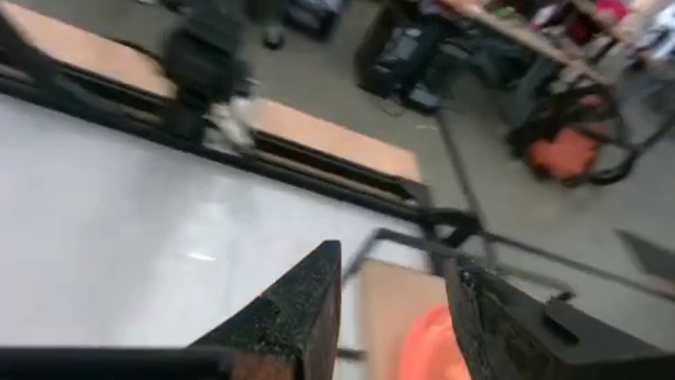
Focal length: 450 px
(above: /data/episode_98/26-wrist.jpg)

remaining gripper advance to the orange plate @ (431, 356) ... 141 mm
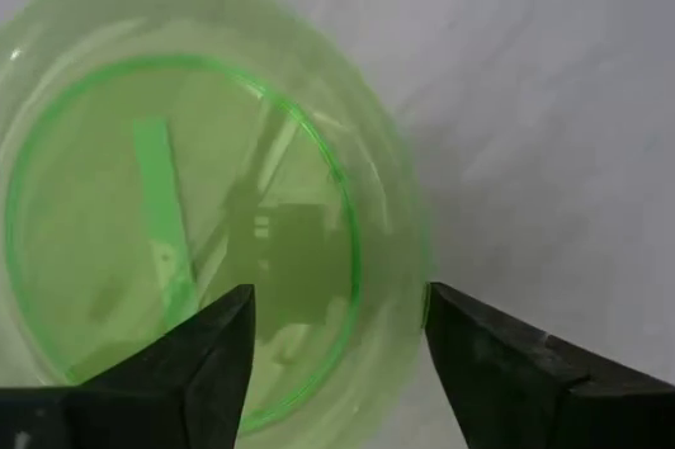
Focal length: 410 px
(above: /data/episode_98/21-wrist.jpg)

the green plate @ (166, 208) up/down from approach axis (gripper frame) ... up: 23 mm
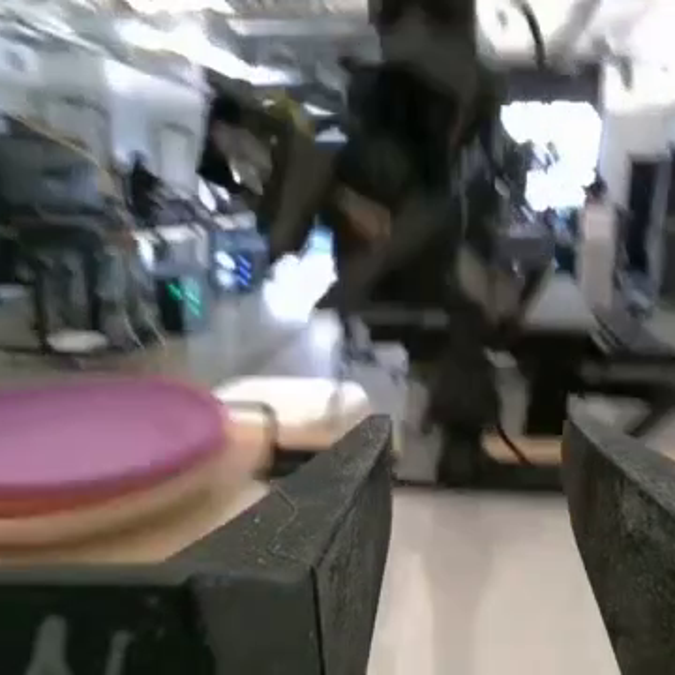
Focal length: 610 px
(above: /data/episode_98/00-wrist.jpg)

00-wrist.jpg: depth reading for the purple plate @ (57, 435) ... 431 mm
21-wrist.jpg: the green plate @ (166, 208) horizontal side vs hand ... left
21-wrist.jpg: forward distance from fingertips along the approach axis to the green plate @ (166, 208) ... 10 mm
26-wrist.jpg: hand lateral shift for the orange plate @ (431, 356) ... right: 48 mm
